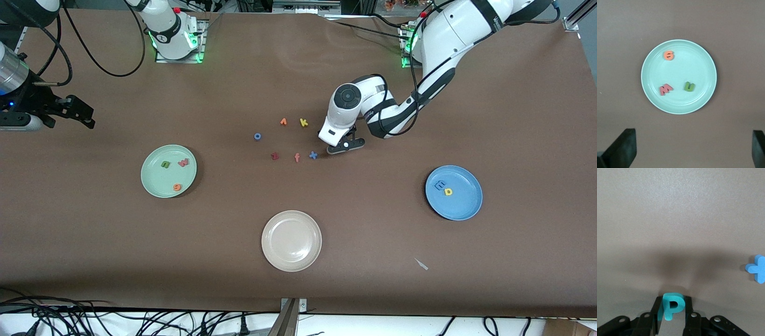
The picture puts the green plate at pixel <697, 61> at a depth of 53.2 centimetres.
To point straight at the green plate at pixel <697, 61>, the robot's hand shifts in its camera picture up.
